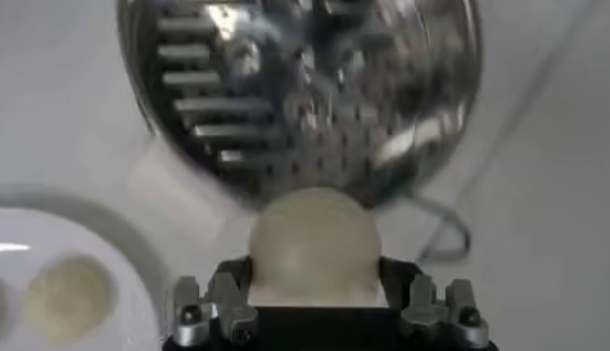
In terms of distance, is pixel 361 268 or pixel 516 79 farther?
pixel 516 79

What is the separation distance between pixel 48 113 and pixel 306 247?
0.381m

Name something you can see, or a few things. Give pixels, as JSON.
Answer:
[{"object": "baozi", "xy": [312, 242]}]

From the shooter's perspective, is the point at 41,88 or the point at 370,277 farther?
the point at 41,88

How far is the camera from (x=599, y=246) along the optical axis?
66.7cm

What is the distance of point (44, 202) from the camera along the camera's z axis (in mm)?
450

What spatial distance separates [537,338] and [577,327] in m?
0.072

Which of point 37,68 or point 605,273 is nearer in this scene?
point 37,68

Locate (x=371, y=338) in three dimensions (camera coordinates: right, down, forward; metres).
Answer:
(0.023, 0.057, 0.148)

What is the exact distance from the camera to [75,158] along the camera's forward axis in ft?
1.506

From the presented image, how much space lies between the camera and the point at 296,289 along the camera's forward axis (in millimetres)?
215

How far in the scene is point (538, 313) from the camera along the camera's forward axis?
0.634 meters

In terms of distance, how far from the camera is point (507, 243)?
0.622 meters

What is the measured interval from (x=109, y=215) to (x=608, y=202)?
72.8 centimetres

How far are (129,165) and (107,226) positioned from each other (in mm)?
73

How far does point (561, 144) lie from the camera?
66.0cm

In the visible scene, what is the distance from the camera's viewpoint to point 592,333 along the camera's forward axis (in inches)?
26.03

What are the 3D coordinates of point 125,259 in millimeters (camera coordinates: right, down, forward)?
(-205, 95, 474)
